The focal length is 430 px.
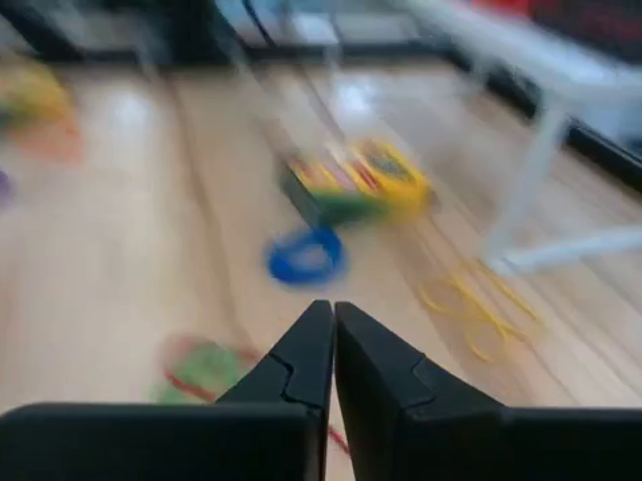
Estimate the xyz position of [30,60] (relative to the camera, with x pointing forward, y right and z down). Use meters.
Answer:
(0.460, -0.323, -0.200)

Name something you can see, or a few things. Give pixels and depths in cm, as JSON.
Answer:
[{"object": "crayon box", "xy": [355, 179], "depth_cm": 32.7}]

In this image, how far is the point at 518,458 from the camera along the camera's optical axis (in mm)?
35

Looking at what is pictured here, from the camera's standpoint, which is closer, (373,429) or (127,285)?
(373,429)

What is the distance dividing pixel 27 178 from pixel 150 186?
9.6 centimetres

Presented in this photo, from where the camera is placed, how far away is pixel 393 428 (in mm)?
61

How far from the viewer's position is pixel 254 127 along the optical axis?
430 mm

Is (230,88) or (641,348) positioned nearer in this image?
(641,348)

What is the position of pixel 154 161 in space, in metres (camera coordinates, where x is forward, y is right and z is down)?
(0.365, -0.143, -0.068)

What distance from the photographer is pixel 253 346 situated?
0.782 ft

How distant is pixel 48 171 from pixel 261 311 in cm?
22.3

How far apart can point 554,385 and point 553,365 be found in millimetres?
14

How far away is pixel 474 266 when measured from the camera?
0.310m

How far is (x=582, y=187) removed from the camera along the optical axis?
1.351ft

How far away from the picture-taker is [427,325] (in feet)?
0.871

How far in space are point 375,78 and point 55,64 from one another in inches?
14.94

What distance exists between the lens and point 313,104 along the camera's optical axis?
0.482 metres

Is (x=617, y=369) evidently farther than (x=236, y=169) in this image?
No
